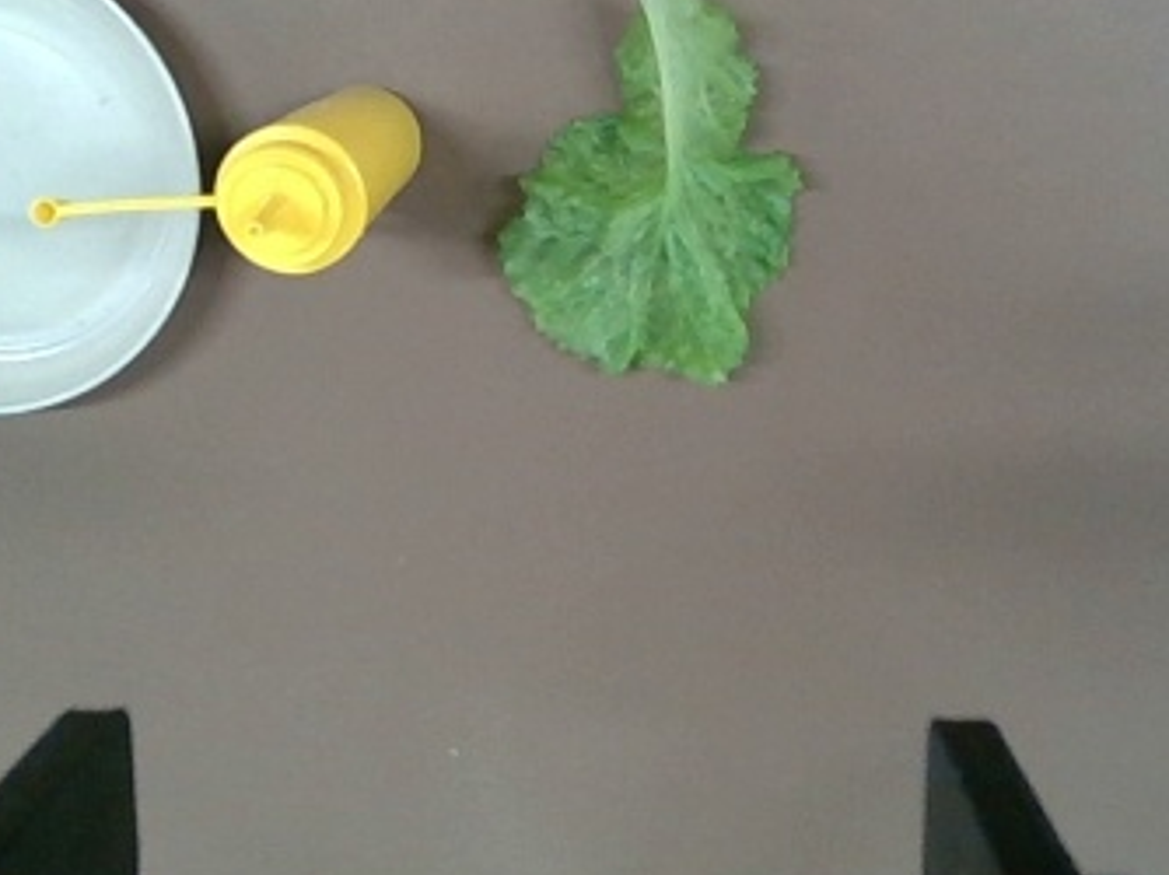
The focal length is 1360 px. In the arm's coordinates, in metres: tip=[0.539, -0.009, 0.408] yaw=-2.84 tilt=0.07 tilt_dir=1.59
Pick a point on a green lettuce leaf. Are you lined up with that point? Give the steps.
Green lettuce leaf: at (642, 250)
Spot straight below the gripper: (614, 229)
Error right in the picture ≈ 0.011 m
Error up in the picture ≈ -0.009 m
Picture right, in the arm's axes = (cos(yaw), sin(yaw)) = (cos(-2.84), sin(-2.84)) = (-0.955, -0.297)
Picture up, in the arm's axes = (-sin(yaw), cos(yaw)) = (0.297, -0.955)
Move = error right × picture right + error up × picture up = 0.011 × (-0.955, -0.297) + (-0.009) × (0.297, -0.955) = (-0.013, 0.005) m
Target = tip + move = (0.539, -0.009) + (-0.013, 0.005) = (0.526, -0.004) m
Length of the move = √((-0.013)² + 0.005²) = 0.014 m
Lined up (within 0.02 m)? 0.014 < 0.02, so yes
